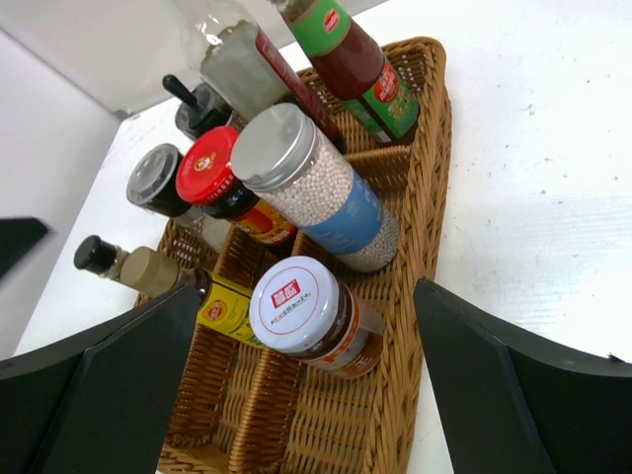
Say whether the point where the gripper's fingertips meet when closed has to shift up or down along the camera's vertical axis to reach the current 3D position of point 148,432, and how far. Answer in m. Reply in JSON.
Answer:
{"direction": "down", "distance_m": 0.034}

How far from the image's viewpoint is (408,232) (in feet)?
0.90

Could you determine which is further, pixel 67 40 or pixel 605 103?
pixel 67 40

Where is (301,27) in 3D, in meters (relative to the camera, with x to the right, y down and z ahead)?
(-0.011, -0.149, 0.270)

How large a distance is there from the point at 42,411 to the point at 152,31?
0.75 m

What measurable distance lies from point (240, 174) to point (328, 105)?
0.24 m

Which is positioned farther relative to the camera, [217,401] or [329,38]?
[217,401]

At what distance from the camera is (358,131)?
413 millimetres

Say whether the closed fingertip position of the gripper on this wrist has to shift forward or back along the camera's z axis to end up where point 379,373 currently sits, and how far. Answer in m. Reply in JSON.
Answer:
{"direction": "forward", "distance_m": 0.087}

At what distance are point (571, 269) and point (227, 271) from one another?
278 mm

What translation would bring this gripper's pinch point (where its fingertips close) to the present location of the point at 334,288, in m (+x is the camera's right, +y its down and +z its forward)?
(0.015, 0.010, 0.086)

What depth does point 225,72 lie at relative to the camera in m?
0.31

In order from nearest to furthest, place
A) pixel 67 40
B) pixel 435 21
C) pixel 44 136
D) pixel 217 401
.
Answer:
pixel 217 401 → pixel 435 21 → pixel 67 40 → pixel 44 136

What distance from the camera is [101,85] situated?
80.8 cm

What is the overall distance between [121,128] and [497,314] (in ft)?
2.67

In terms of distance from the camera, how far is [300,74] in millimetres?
430

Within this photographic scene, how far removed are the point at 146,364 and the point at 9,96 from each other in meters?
0.86

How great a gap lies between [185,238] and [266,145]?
0.802ft

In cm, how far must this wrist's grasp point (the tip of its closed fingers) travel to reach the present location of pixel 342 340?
10.6

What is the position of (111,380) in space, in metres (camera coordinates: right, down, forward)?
(-0.047, 0.032, 0.087)

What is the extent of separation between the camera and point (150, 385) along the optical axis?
107mm

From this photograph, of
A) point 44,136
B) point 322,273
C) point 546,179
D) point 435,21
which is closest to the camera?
point 322,273

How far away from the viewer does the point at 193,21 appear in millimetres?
304

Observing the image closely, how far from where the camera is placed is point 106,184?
2.388 feet

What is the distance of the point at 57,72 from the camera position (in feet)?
2.59

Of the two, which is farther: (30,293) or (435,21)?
(30,293)

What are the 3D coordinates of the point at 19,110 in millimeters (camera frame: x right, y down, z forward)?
(-566, -247, 728)
